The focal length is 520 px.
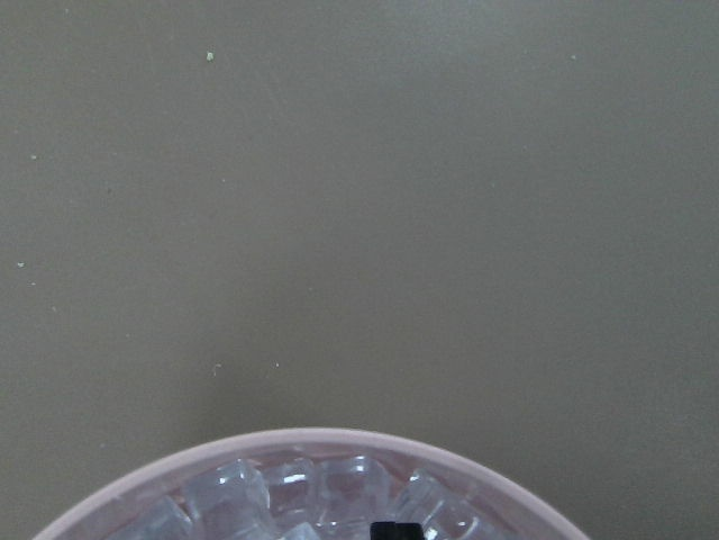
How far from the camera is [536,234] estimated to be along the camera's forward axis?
0.793ft

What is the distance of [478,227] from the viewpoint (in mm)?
241

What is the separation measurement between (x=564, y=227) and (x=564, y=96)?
6.6cm

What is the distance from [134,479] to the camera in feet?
0.710

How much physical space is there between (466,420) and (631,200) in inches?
5.08

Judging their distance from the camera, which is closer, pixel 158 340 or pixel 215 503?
pixel 215 503

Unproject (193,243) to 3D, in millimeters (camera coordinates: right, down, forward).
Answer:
(-74, -13, 234)

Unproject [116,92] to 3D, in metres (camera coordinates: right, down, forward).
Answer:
(-0.114, -0.084, 0.243)

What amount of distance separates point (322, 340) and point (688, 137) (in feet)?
0.659

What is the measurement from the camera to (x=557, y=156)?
24.8 centimetres

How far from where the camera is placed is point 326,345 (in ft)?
0.753

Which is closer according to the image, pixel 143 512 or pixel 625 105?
pixel 143 512

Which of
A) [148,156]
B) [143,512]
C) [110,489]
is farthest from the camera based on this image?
[148,156]

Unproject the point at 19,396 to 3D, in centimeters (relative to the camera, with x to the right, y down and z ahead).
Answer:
(-14.4, 5.2, 22.0)

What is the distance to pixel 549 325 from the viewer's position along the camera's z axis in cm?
23.5

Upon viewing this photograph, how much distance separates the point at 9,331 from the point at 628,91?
0.306 meters

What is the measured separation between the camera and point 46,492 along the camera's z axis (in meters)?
0.214

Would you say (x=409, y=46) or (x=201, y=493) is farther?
(x=409, y=46)

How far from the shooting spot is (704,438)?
9.08 inches

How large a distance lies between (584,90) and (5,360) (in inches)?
11.47

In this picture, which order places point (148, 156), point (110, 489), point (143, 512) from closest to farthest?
point (143, 512)
point (110, 489)
point (148, 156)

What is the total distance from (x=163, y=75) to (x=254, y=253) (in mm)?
96

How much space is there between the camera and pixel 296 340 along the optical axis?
0.229 meters
